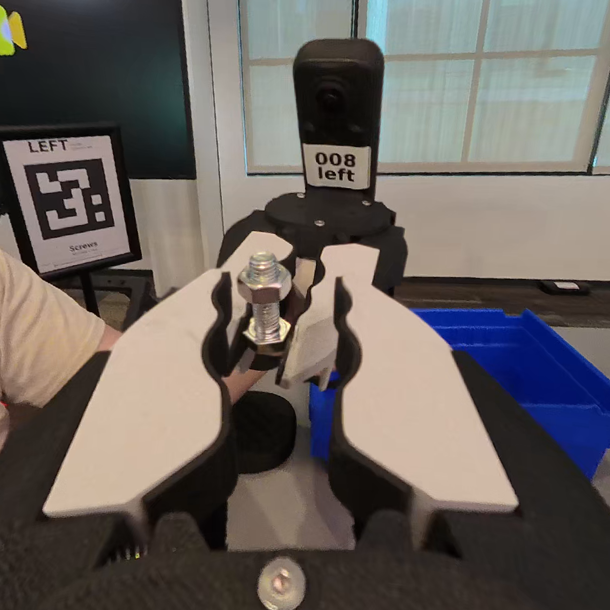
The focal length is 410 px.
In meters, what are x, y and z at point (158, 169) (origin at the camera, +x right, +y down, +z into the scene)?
(-0.513, -0.471, 1.398)

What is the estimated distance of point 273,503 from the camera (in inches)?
16.03

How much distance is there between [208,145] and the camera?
261.4 cm

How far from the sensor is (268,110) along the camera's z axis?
107.20 inches

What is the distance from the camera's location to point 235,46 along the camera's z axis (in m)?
2.526

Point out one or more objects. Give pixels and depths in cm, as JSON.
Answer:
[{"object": "nut", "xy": [265, 286], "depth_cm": 13.8}, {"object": "blue plastic bin", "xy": [531, 374], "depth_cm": 54.3}]

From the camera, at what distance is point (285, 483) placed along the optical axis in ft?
1.407

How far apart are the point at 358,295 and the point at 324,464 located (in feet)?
1.247

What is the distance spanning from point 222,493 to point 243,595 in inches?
1.13

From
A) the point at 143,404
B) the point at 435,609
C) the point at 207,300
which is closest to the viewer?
the point at 435,609

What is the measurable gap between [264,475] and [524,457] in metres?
0.405

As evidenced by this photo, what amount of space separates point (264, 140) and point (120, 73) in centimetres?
158.7

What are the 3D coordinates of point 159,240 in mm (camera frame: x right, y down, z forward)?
(-1002, -447, 2770)

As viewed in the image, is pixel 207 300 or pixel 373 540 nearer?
pixel 373 540

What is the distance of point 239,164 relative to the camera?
2.795 metres

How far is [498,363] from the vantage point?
593mm

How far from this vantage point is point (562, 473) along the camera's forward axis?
0.230 ft

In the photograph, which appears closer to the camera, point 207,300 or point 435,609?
point 435,609
